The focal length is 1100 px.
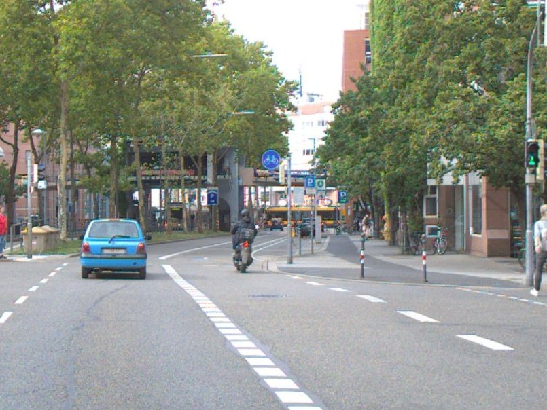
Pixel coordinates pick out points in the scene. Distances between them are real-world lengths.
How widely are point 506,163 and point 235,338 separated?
2136 cm

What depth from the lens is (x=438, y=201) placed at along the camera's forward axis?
49.1 metres

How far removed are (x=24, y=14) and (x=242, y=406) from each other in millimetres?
38550

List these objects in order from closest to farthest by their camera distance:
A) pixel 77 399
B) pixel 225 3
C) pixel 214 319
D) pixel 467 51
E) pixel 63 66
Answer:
pixel 77 399, pixel 214 319, pixel 467 51, pixel 63 66, pixel 225 3

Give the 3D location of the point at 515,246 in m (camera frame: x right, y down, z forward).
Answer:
(8.71, 1.46, 41.18)

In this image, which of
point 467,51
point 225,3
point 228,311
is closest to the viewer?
point 228,311

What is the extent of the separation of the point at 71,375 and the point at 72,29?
32.7 metres

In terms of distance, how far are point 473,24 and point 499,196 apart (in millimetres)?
7539

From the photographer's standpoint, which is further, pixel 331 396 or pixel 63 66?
pixel 63 66

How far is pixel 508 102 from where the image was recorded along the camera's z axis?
104 feet

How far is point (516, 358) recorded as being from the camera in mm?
11845

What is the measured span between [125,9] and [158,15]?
23.6ft

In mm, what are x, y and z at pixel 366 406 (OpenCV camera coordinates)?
(723, 1514, 8764)

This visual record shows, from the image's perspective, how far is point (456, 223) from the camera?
4877 centimetres

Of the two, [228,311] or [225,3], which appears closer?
[228,311]

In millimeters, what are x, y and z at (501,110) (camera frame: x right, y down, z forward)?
(6291, -2517, 31508)

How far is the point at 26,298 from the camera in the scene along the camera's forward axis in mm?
18326

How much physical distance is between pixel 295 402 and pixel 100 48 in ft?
113

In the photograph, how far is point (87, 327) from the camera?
46.3ft

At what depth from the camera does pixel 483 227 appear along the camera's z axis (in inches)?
1630

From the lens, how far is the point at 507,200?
40.9 metres

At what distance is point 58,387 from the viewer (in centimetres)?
929

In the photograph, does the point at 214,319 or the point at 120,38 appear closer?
the point at 214,319
